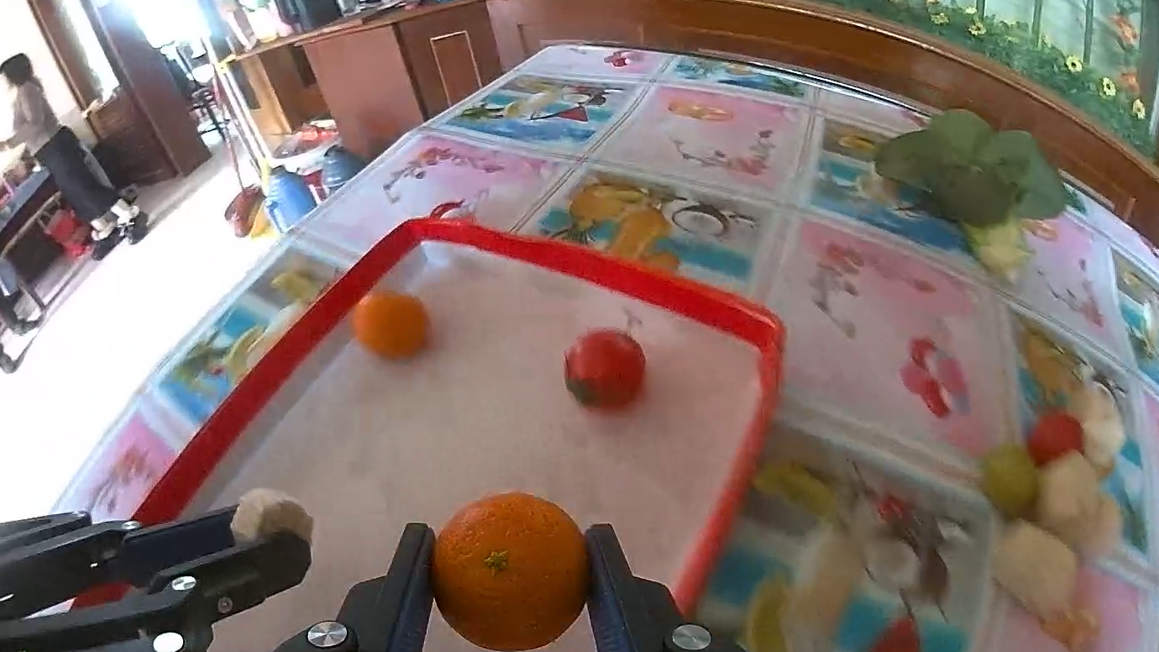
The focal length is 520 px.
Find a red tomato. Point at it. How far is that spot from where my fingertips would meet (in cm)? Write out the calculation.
Where the fingertips would meet: at (507, 545), depth ≈ 12.9 cm
Red tomato: at (602, 368), depth ≈ 18.3 cm
Forward = object depth − fingertip depth = 18.3 − 12.9 = 5.4 cm
Right of the fingertips ≈ 3.4 cm
Down from the fingertips ≈ -4.9 cm
Distance = √(forward² + right² + down²) = √(5.4² + 3.4² + (-4.9)²) = 8.0 cm
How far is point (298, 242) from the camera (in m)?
0.315
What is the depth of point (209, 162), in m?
2.811
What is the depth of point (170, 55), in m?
2.418
